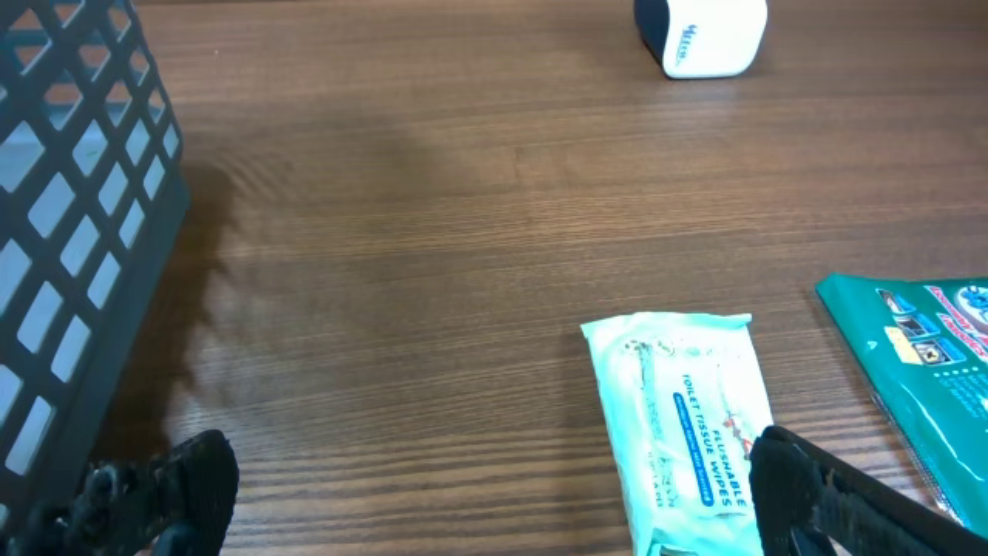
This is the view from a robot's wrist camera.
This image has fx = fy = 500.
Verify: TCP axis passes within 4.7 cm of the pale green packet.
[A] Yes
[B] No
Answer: [B]
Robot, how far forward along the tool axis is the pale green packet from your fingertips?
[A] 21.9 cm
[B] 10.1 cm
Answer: [B]
